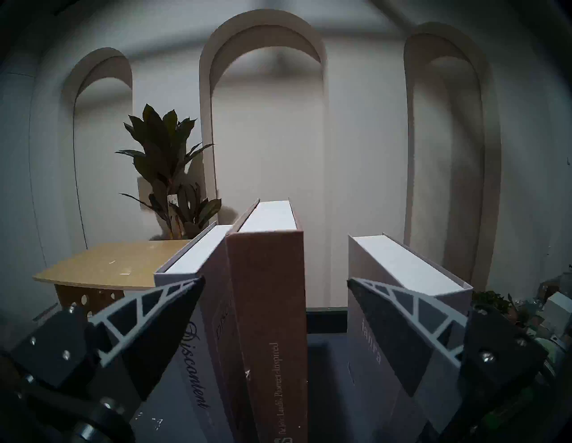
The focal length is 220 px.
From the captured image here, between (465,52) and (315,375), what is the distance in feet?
7.522

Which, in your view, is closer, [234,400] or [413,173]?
[234,400]

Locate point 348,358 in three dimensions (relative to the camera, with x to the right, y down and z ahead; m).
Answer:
(0.103, 0.215, 0.315)

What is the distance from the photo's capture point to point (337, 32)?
46.24 inches

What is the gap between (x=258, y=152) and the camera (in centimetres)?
151.8

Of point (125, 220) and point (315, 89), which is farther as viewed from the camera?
point (125, 220)

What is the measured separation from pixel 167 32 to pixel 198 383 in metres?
1.861

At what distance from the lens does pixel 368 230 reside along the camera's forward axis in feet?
4.584

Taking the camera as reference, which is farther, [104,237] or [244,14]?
[104,237]

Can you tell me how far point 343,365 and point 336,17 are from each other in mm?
1738

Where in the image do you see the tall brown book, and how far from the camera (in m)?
(266, 309), 0.120 m

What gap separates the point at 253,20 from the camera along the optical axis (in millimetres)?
1250

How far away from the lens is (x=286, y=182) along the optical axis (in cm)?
154.8

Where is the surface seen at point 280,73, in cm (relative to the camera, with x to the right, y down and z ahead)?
(-1.4, -101.2, 140.7)

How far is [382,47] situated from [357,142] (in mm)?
633

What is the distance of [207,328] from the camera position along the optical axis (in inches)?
5.91

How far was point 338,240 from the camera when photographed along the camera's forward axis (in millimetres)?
1423

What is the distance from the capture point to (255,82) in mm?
1425
